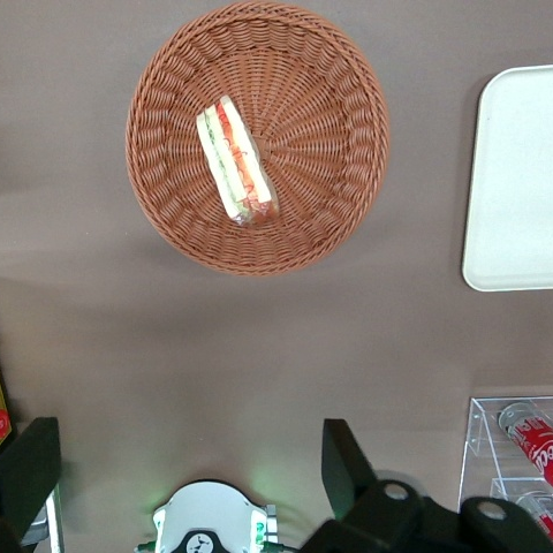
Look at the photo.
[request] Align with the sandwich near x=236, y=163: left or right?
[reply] right
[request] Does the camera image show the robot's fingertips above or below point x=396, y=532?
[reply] above
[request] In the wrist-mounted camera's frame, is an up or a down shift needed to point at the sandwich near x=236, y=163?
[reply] up
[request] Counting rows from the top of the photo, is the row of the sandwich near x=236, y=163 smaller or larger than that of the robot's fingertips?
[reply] smaller
